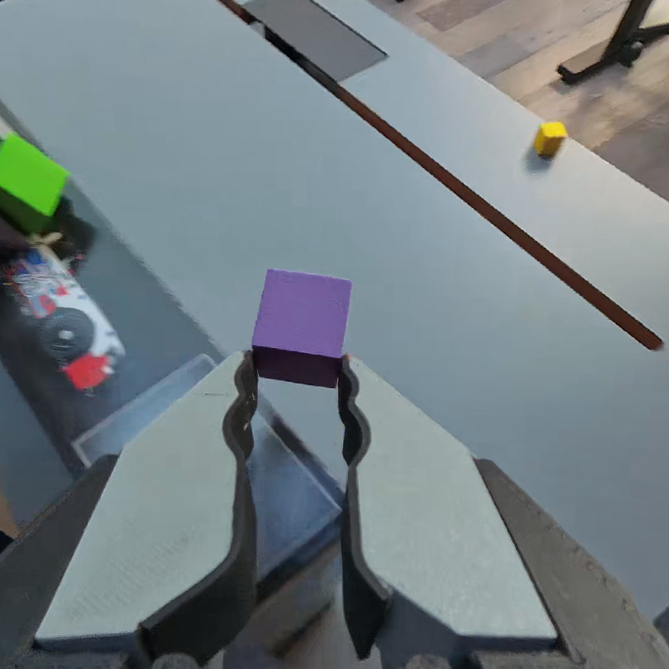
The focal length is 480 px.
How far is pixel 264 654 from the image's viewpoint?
33.7cm

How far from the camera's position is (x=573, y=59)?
2.020 m

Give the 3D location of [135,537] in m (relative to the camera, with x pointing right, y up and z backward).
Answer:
(-0.032, -0.033, -0.070)

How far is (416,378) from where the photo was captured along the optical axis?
18.84 inches

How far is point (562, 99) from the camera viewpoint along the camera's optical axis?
195.5 centimetres

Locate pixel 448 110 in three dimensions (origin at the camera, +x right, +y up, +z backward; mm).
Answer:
(145, 284, -706)

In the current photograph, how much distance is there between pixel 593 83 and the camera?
6.572 feet

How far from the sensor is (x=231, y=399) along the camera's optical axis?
0.356 ft

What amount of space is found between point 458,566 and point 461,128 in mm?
695

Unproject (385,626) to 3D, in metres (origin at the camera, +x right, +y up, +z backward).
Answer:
(0.007, -0.043, -0.065)

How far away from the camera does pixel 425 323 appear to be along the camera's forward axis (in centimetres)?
51.5

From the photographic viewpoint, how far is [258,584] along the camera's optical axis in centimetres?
13.8

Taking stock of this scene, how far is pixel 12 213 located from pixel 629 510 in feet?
1.578

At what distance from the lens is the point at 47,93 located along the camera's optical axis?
2.376ft
